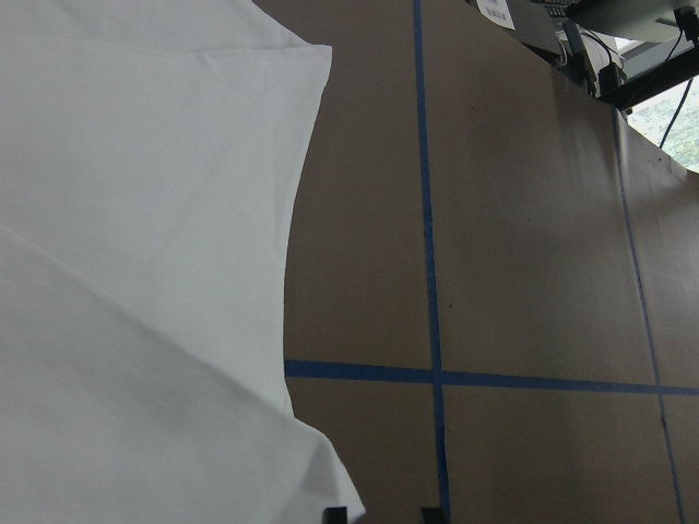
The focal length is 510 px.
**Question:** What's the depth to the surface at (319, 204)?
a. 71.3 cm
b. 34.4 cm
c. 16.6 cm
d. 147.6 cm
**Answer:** b

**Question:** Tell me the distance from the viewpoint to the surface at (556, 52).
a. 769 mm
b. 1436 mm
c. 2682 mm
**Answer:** a

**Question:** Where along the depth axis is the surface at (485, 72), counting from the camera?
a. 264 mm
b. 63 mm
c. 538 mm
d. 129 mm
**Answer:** c

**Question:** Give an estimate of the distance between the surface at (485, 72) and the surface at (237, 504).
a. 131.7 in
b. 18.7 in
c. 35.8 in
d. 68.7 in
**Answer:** b

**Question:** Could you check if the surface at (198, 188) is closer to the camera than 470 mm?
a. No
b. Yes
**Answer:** b

